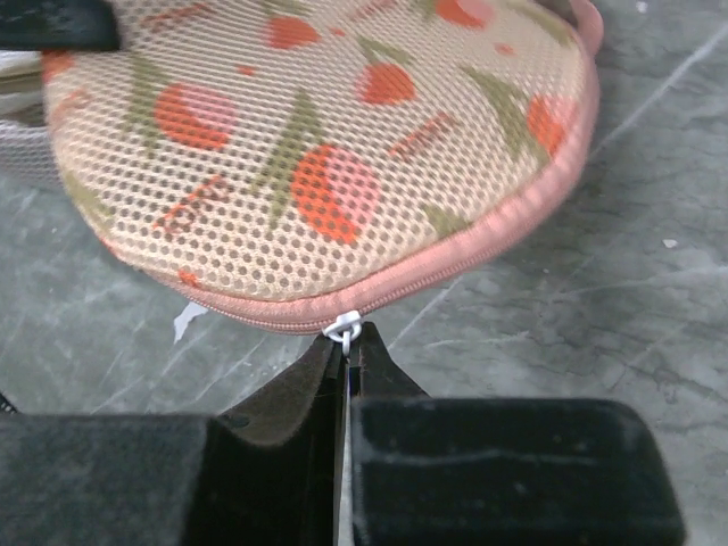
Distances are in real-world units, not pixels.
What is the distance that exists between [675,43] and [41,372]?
409 mm

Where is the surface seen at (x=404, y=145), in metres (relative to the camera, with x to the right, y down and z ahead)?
(0.011, -0.035, 0.135)

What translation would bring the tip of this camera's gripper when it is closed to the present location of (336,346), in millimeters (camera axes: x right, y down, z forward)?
(-3, -1, -32)

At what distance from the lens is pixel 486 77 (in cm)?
15.2

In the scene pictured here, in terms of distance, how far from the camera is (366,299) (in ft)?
0.394

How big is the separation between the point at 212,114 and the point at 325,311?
0.215 feet

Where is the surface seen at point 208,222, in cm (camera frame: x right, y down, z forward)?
(-3.8, -1.2, 12.1)

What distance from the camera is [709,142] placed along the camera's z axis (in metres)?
0.194

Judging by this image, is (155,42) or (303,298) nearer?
(303,298)

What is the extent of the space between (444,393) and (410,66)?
13.6cm

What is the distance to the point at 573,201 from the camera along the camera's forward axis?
0.695 feet

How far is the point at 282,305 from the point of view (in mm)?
118

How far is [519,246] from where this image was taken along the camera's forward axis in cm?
21.8

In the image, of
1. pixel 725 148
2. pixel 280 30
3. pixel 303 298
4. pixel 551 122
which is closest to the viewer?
pixel 303 298

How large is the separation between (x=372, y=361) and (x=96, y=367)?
0.273 m

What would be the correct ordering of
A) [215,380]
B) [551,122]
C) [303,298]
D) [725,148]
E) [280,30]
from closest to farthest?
[303,298] → [551,122] → [280,30] → [725,148] → [215,380]

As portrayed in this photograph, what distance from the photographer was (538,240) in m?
0.215

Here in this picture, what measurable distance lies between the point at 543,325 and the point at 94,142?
0.175 m

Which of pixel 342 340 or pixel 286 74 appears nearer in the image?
pixel 342 340

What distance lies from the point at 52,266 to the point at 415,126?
318 mm

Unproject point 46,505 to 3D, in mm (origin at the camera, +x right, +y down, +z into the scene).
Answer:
(-19, 14, 30)

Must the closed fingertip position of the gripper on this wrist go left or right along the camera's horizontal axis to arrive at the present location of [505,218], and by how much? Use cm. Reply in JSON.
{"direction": "right", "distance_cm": 4.0}

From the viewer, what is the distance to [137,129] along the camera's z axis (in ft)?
0.439

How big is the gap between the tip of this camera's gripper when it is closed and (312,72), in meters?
0.082

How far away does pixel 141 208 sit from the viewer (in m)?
0.122

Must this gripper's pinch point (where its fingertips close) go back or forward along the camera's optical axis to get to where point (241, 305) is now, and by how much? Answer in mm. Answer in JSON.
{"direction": "back", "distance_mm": 30}

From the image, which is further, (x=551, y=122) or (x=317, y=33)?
(x=317, y=33)
